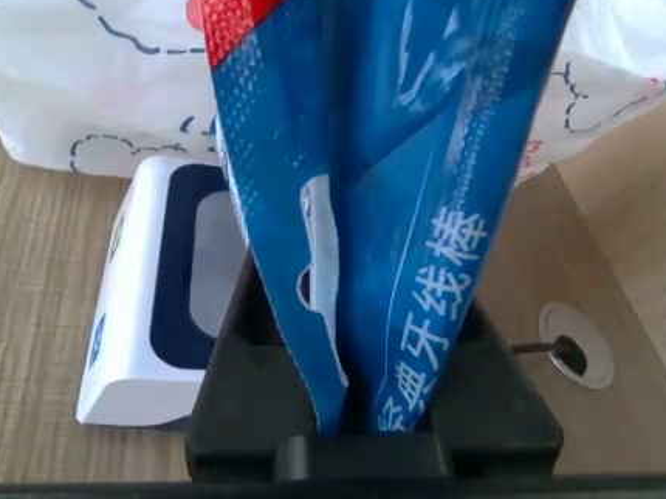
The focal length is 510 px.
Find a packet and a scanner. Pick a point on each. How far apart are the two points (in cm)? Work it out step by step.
Packet: pixel (394, 158), depth ≈ 6.2 cm
Scanner: pixel (160, 313), depth ≈ 15.4 cm
Gap in the image plane ≈ 6.4 cm
Depth gap = 15.4 − 6.2 = 9.2 cm
Distance = √(gap in the image plane² + depth gap²) = √(6.4² + 9.2²) = 11.2 cm
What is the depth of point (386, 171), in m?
0.063
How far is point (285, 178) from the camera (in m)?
0.062
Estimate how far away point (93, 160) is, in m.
0.226
